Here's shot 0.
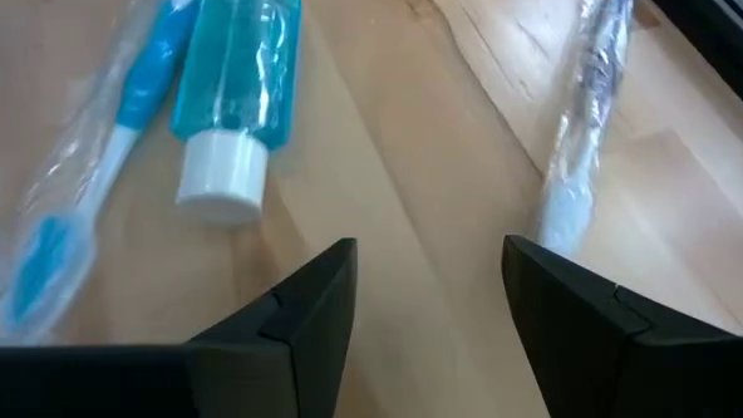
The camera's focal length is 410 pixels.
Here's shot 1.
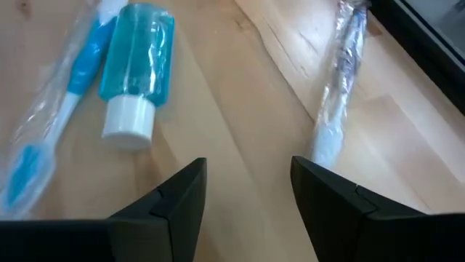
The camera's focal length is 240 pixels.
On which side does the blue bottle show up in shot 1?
Left.
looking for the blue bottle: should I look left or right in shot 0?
Left.
